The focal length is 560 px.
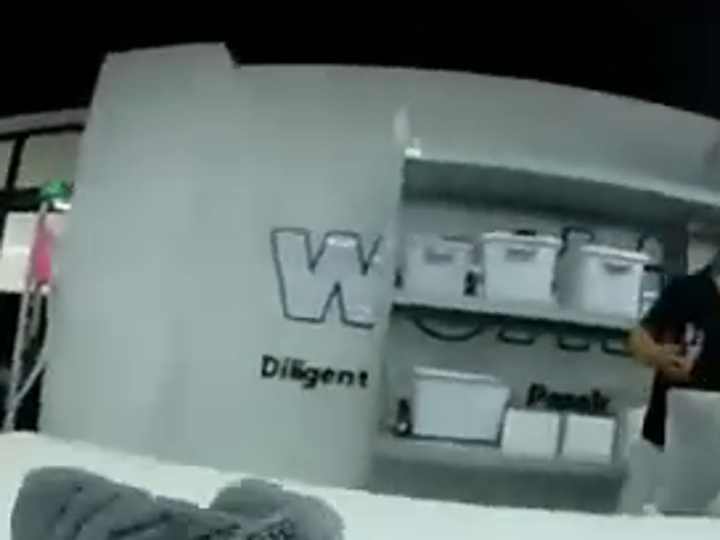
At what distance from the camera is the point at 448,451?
2.04 m

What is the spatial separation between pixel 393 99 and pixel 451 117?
1.057 ft

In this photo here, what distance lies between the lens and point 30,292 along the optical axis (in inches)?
94.53

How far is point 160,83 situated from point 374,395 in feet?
6.73

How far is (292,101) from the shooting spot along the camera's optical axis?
9.636 ft

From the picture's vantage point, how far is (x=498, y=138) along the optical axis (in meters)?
2.83

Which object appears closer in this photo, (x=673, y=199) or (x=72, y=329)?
(x=673, y=199)

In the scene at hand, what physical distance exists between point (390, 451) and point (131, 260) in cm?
159.3

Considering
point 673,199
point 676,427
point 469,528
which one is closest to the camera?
point 469,528

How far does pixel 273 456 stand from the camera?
2.58 metres

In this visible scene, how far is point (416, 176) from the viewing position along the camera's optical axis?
236.9 cm

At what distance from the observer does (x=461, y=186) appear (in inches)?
96.27

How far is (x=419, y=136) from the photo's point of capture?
2867 millimetres

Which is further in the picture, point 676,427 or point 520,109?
point 520,109

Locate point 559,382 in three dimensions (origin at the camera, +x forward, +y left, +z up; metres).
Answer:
(2.572, -0.984, -0.515)

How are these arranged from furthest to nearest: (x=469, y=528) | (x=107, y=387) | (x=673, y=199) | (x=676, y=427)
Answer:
(x=107, y=387), (x=673, y=199), (x=676, y=427), (x=469, y=528)

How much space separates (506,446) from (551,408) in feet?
1.75

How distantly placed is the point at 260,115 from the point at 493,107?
124.0 centimetres

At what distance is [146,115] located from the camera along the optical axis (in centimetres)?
279.7

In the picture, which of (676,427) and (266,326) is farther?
(266,326)

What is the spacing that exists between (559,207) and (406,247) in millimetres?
809

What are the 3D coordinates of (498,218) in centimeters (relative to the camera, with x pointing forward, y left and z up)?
(266.8, -67.7, 25.8)

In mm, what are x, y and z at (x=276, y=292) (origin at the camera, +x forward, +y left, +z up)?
(2743, 409, -110)
